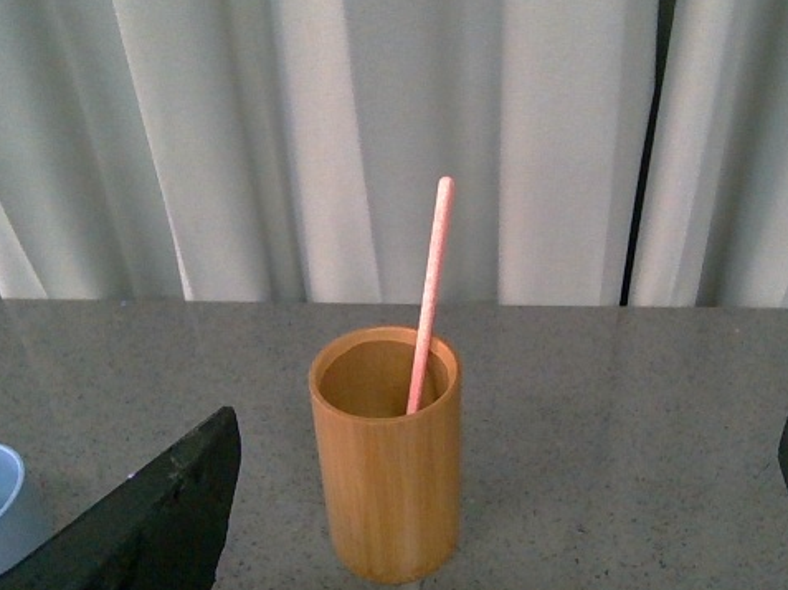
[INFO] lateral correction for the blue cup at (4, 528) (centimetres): left 21
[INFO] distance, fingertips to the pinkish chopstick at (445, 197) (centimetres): 27
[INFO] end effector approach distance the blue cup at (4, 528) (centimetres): 13
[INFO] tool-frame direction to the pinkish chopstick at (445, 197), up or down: down
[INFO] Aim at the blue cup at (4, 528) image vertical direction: down
